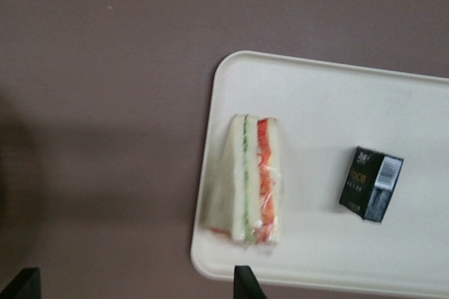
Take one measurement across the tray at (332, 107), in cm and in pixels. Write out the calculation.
True span ≈ 26.8 cm
Edges: (324, 288), (344, 65)
Span in the image = √((344 − 324)² + (288 − 65)²) = 224 px
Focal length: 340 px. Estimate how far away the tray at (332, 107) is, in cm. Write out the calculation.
Distance = focal length × true span / span in the image = 340 × 26.8 / 224 = 40.7 cm
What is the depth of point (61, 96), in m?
0.374
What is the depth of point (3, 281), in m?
0.396
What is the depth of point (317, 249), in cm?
40.2
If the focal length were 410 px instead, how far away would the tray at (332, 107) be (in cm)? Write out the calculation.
Distance = focal length × true span / span in the image = 410 × 26.8 / 224 = 49.1 cm
